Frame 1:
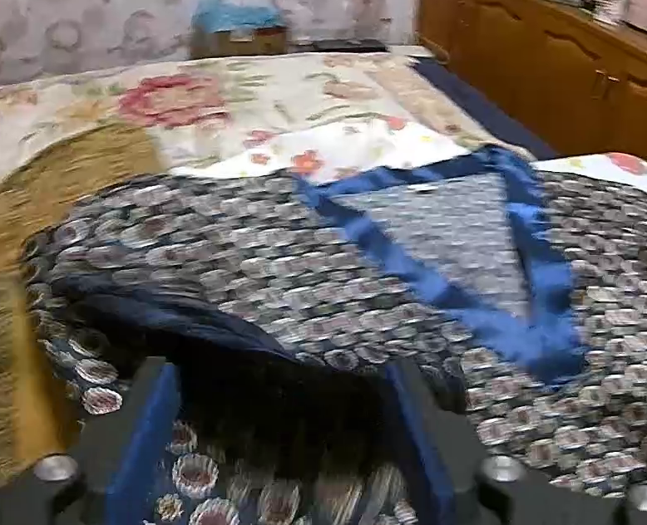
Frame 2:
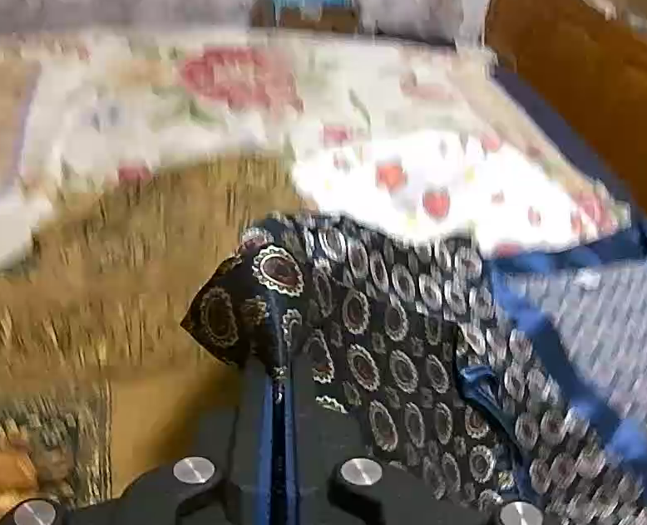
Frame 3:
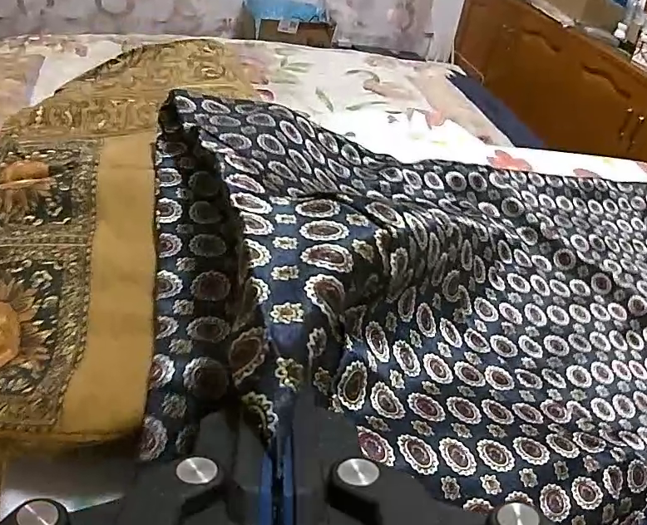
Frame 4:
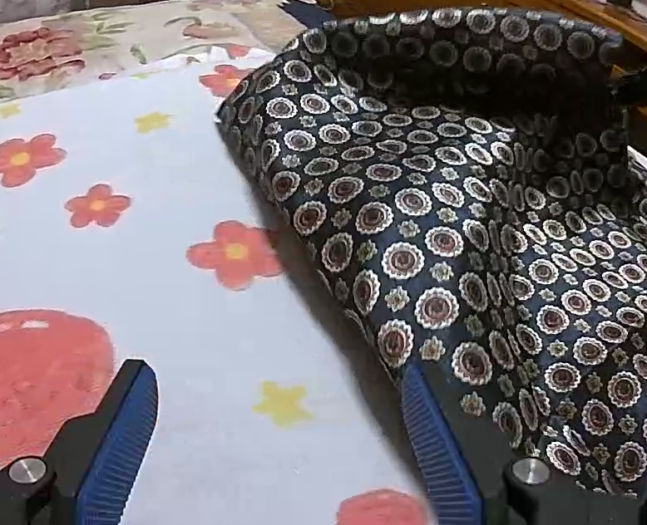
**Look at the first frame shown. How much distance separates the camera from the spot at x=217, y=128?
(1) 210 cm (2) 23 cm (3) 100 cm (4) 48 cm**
3

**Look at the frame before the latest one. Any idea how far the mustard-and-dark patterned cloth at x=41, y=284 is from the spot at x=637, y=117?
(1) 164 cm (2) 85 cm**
1

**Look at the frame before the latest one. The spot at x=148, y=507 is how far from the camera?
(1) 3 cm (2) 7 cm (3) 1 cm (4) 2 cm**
2

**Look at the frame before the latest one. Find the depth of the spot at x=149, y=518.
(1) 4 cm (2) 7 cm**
2

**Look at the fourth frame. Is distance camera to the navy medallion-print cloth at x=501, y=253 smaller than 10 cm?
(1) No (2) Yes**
1

